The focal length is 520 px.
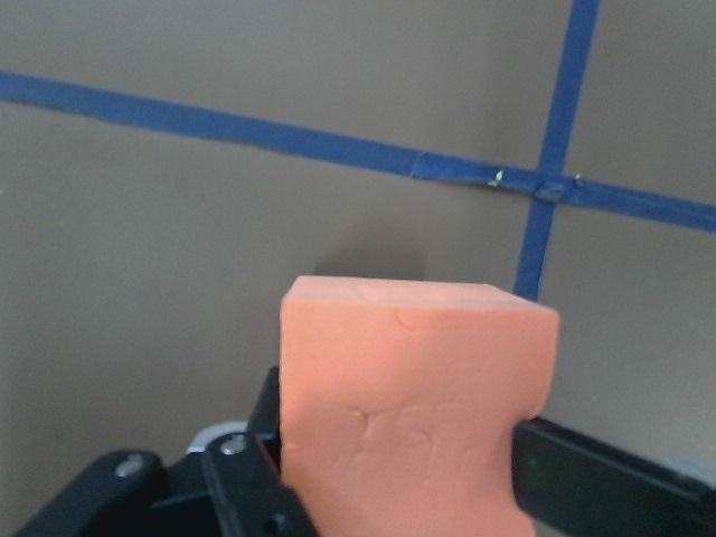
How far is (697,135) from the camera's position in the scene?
197mm

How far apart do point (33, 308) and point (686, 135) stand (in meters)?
0.241

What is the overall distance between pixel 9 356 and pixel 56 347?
0.050ft

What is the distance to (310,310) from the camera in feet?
0.393

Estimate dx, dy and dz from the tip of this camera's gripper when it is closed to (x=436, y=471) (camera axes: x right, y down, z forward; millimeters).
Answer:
(5, 10, -34)

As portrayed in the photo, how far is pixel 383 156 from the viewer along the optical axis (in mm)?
184

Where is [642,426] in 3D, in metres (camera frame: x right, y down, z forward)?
(0.107, 0.062, 0.203)

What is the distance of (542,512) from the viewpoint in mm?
118

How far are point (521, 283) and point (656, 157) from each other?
0.229 ft

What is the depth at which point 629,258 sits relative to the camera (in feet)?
0.648

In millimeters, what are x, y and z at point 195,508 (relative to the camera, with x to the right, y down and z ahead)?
(-30, 42, 90)

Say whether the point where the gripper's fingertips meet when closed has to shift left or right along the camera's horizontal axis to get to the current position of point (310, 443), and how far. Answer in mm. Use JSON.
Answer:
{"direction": "left", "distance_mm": 24}

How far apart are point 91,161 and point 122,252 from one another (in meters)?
0.031

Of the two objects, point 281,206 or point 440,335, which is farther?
point 281,206

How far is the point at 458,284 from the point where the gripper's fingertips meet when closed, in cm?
4.5

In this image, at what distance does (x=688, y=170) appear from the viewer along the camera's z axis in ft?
0.649

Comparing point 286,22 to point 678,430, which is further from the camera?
point 678,430

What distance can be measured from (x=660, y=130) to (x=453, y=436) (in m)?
0.146

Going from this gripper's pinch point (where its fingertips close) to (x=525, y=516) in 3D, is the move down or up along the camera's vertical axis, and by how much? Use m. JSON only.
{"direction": "down", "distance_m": 0.023}

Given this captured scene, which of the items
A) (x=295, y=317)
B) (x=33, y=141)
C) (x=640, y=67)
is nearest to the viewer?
(x=295, y=317)

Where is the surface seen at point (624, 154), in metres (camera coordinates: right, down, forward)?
(0.096, -0.042, 0.194)

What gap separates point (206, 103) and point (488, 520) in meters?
0.152

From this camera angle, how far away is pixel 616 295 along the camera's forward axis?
0.198 m

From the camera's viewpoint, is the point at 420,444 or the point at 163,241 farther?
the point at 163,241

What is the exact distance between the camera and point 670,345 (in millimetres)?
202

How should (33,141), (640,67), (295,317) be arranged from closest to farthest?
(295,317) < (33,141) < (640,67)

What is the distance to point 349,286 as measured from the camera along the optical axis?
0.513 ft
